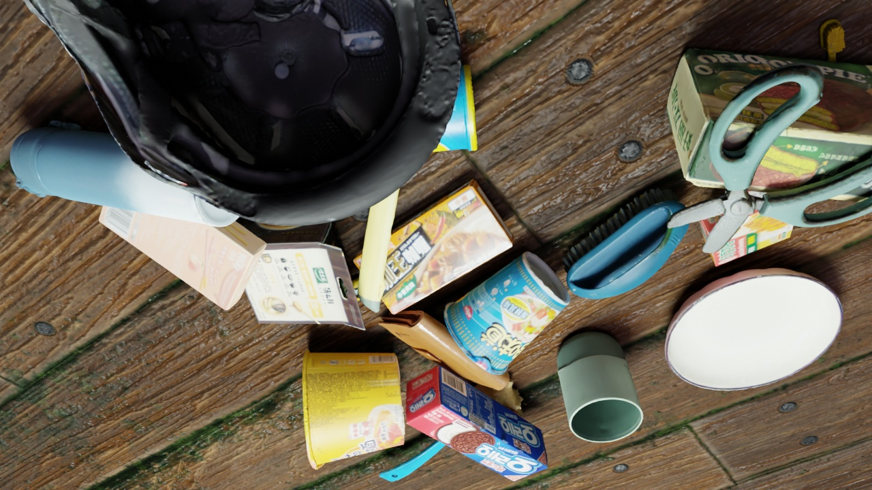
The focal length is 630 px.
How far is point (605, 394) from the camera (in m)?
0.701
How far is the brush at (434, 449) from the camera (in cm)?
84.5
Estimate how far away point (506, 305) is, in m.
0.621
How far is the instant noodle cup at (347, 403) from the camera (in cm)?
74.3
